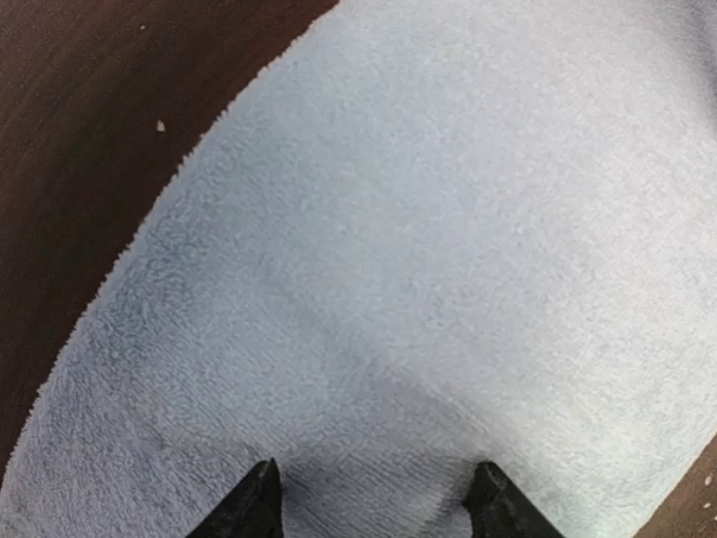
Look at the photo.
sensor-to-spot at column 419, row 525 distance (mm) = 87
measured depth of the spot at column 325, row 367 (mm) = 95
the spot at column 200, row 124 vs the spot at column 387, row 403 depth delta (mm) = 23
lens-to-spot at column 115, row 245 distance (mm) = 115
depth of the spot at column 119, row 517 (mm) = 98
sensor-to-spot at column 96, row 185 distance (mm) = 119
